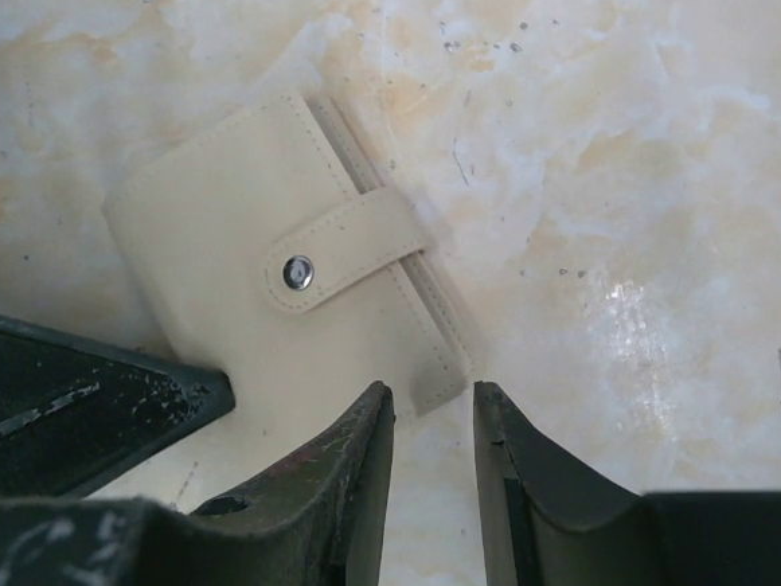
### what depth is the beige case near 262,195 at
~17.3 centimeters

### Is the beige case near 262,195 to the gripper's left or to its right?
left

